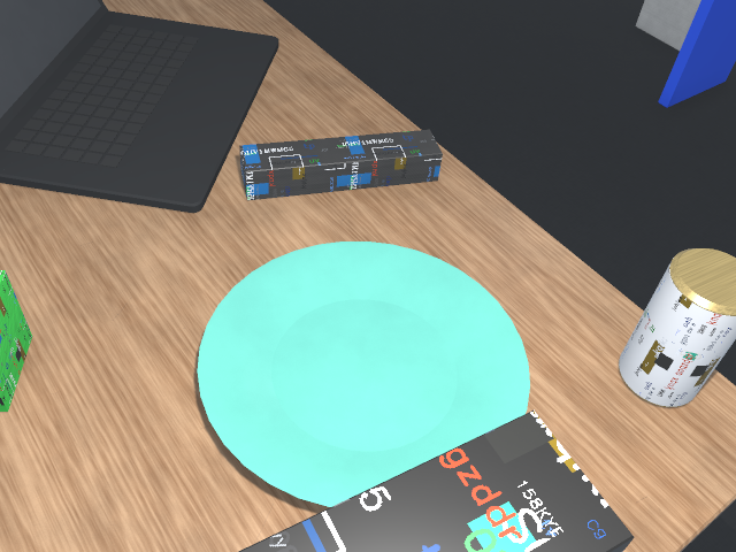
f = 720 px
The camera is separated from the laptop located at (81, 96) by 78.5 cm.
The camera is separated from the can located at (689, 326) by 50.5 cm.
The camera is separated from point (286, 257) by 62.8 cm.
